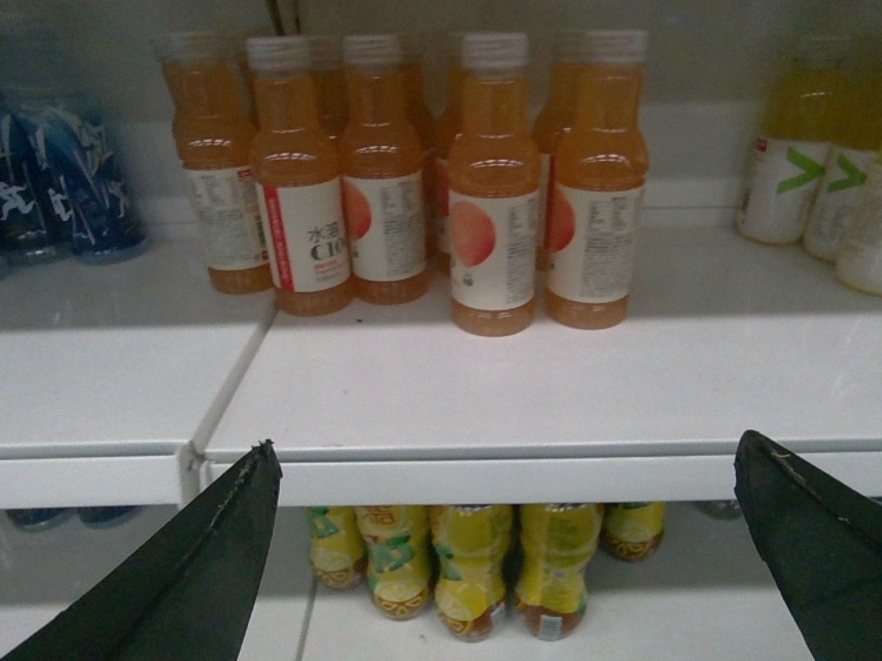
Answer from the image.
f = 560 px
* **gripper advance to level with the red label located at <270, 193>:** 315 mm
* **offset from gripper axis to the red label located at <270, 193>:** left by 135 mm / down by 33 mm
